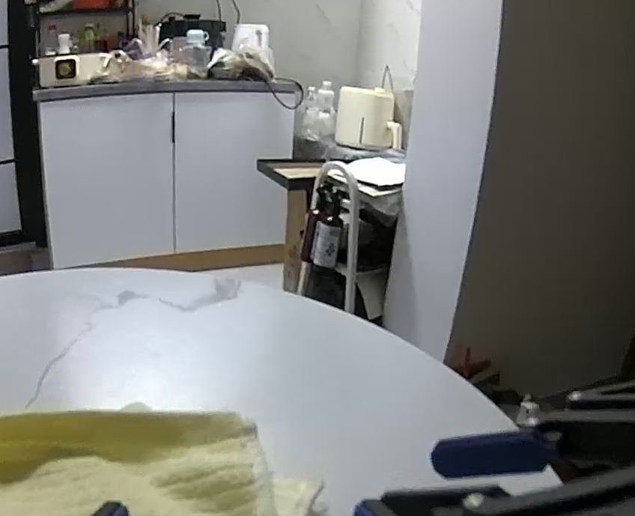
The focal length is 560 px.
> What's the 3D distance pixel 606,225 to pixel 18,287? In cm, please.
141.3 centimetres
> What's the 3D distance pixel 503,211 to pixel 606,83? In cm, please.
46.3 centimetres
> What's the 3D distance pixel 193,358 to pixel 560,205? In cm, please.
113.9 centimetres
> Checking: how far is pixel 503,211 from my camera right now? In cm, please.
115.7 centimetres
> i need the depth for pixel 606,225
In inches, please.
53.8 inches
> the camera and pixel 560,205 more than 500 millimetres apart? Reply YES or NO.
YES
